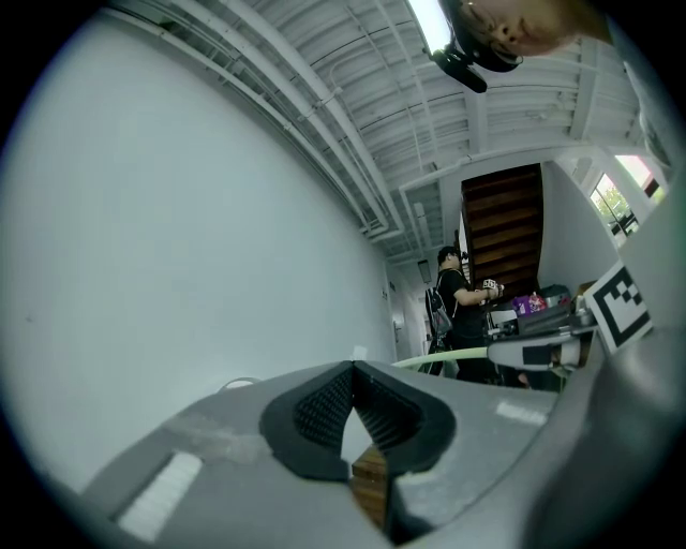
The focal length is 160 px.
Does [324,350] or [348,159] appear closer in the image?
[324,350]

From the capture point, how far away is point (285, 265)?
81.9 cm

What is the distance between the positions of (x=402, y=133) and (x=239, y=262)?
5.678ft

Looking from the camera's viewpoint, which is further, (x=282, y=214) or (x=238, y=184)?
(x=282, y=214)

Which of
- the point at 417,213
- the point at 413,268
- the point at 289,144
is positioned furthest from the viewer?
the point at 413,268

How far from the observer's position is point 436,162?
1.414 meters

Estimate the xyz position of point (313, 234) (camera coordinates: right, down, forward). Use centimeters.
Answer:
(-23.1, -31.2, 111.3)

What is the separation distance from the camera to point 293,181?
1038mm

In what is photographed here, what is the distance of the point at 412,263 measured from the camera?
3200mm

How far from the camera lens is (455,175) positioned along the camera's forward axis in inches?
53.05

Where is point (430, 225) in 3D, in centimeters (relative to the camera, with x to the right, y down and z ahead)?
(133.4, -83.2, 232.7)

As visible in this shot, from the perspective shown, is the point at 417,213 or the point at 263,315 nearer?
the point at 263,315

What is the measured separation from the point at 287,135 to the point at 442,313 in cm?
198.7

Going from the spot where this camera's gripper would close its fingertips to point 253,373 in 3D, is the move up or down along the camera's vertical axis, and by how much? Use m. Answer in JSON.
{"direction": "down", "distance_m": 0.310}

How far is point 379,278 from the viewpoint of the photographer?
220.6 centimetres

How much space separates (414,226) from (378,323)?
4.473 ft

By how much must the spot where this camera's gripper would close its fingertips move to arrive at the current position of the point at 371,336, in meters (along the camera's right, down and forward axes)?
(0.240, 0.516, 1.413)

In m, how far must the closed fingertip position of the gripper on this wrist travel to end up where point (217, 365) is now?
0.581

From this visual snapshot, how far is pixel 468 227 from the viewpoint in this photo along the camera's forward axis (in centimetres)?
177.8

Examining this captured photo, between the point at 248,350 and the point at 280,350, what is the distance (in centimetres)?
15.5

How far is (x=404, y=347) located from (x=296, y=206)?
261.7cm

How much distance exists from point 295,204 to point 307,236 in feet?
0.783

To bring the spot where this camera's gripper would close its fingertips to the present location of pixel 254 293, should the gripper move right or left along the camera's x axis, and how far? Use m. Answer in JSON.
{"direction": "left", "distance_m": 0.392}

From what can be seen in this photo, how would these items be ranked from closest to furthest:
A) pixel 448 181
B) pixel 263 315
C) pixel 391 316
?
pixel 263 315
pixel 448 181
pixel 391 316

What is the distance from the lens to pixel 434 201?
1.897 meters

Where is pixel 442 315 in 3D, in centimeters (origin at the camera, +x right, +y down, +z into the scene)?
(81.2, 31.9, 123.4)

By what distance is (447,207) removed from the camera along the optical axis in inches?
70.60
